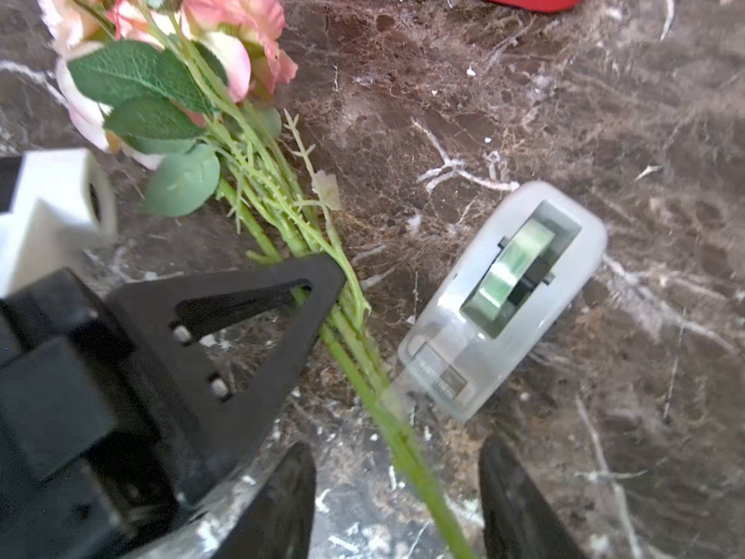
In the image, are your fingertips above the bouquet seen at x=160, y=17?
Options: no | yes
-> no
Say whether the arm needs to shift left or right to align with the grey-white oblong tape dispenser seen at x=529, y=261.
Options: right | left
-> right
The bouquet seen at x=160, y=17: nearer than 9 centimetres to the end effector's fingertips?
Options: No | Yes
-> No
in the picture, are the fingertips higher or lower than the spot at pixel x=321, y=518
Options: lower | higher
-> higher
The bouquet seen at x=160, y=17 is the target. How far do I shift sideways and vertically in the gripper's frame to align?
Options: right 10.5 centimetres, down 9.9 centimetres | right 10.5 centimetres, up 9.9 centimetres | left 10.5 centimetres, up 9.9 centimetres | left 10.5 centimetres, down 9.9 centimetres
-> left 10.5 centimetres, up 9.9 centimetres
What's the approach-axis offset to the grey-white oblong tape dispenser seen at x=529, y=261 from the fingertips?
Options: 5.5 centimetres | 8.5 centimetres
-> 8.5 centimetres
